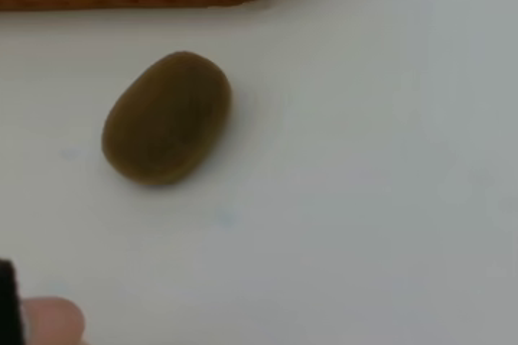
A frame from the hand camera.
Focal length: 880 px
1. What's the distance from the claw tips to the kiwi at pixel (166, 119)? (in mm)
about 343 mm
